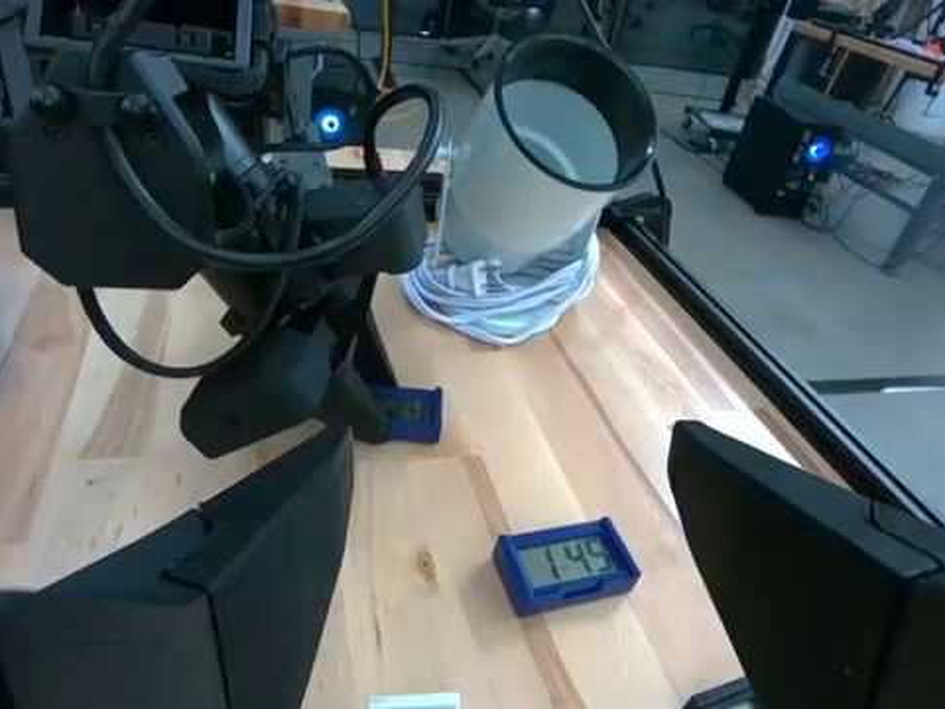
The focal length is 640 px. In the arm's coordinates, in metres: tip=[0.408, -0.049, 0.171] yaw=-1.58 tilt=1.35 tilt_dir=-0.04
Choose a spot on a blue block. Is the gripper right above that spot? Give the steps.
Blue block: at (408, 412)
Spot straight below the gripper: below the image
Offset right in the image ≈ -0.025 m
Offset up in the image ≈ 0.208 m
Image right, in the arm's axes = (cos(yaw), sin(yaw)) = (cos(-1.58), sin(-1.58)) = (-0.009, -1.000)
Image up, in the arm's axes = (-sin(yaw), cos(yaw)) = (1.000, -0.009)
Move = offset right * image right + offset up * image up = -0.025 * (-0.009, -1.000) + 0.208 * (1.000, -0.009) = (0.208, 0.023) m
Target = tip + move = (0.408, -0.049) + (0.208, 0.023) = (0.616, -0.026) m
Distance to move = sqrt(0.208^2 + 0.023^2) = 0.209 m
Lined up (within 0.02 m)? 0.209 >= 0.02, so no
